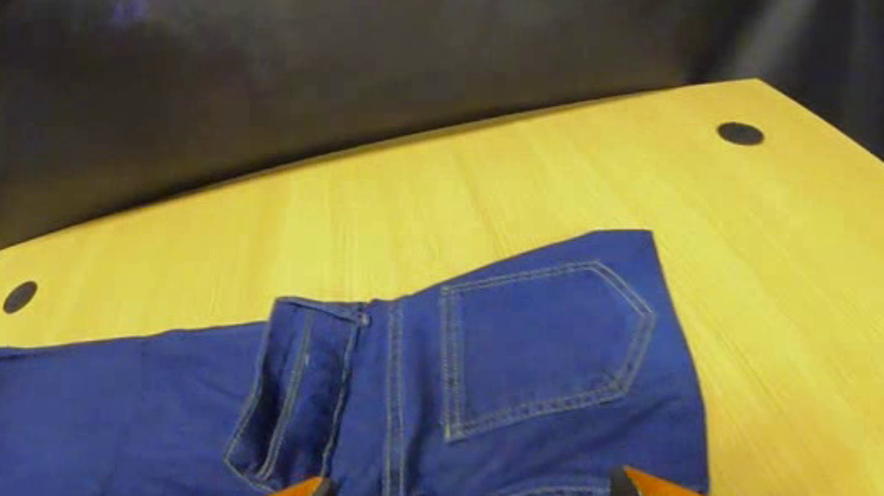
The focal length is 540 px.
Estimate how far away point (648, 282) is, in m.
0.313
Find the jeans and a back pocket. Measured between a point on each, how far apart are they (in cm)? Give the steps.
Jeans: pixel (469, 393), depth ≈ 28.1 cm
Back pocket: pixel (544, 326), depth ≈ 30.1 cm
Offset across the image ≈ 5.7 cm
Depth offset = 30.1 − 28.1 = 2.0 cm
Total distance = √(offset across the image² + depth offset²) = √(5.7² + 2.0²) = 6.0 cm
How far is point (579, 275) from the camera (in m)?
0.323
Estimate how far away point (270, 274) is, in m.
0.461
